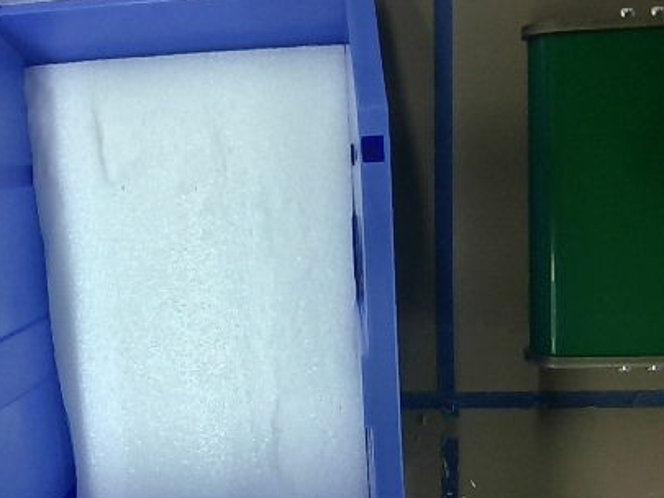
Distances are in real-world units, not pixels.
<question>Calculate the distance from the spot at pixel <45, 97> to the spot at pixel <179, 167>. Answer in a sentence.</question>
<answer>distance from the spot at pixel <45, 97> to the spot at pixel <179, 167> is roughly 8.2 centimetres</answer>
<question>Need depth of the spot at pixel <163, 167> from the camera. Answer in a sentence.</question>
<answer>Along the camera's viewing axis, the spot at pixel <163, 167> is 40.3 centimetres out.</answer>
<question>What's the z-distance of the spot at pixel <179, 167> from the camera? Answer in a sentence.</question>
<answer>The spot at pixel <179, 167> sits 40.3 centimetres from the camera.</answer>
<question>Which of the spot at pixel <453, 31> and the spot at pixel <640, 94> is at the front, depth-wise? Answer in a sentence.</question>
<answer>Depth-wise, of the spot at pixel <453, 31> and the spot at pixel <640, 94>, the nearer is the spot at pixel <640, 94>.</answer>
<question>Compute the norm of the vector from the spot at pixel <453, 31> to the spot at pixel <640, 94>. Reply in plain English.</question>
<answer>Straight-line distance, the spot at pixel <453, 31> to the spot at pixel <640, 94>: 11.0 centimetres.</answer>
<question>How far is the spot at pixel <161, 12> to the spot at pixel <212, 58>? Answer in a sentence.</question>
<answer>From the spot at pixel <161, 12> to the spot at pixel <212, 58> it is 3.9 centimetres.</answer>
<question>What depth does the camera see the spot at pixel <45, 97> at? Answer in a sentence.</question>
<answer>From where the picture was taken, the spot at pixel <45, 97> is about 40.2 centimetres away.</answer>
